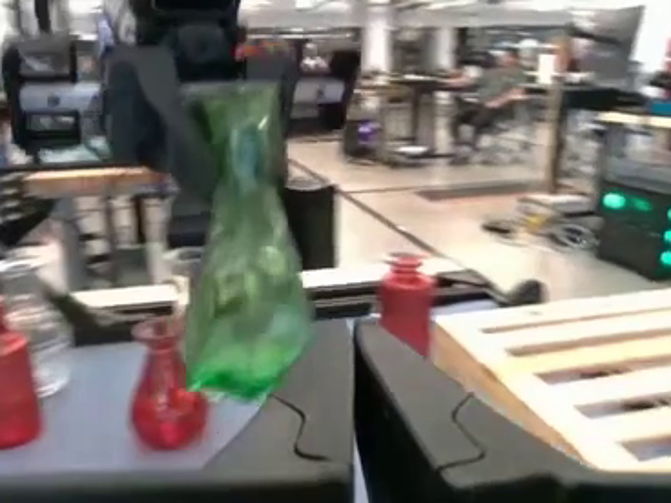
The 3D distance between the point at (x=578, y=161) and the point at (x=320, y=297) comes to 4.17m.
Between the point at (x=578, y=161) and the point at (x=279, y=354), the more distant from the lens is the point at (x=578, y=161).
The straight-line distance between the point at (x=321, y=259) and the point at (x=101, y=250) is 1.28m.
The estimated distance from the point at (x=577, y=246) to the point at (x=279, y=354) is 3.96m.
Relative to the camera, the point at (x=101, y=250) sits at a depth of 3.29m.
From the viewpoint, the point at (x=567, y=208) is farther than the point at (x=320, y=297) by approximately 3.27m.
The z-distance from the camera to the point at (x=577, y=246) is 3.89m.
